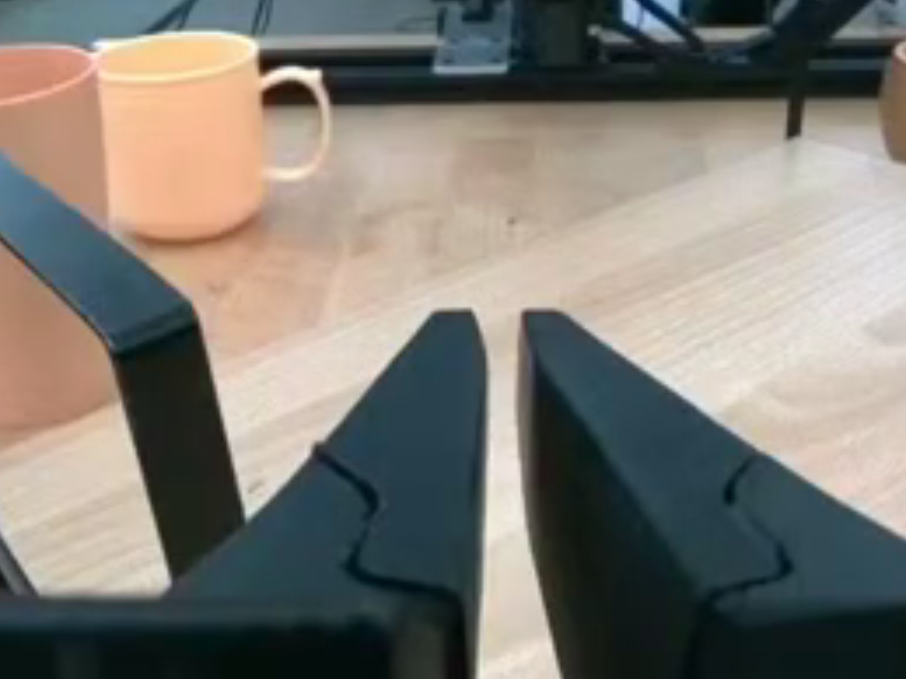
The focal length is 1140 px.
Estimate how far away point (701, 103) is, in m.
0.735
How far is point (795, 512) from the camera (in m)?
0.066
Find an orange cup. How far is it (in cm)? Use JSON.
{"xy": [57, 358], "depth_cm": 42.0}
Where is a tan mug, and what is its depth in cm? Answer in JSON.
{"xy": [183, 78], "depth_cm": 53.2}
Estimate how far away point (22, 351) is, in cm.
41.5
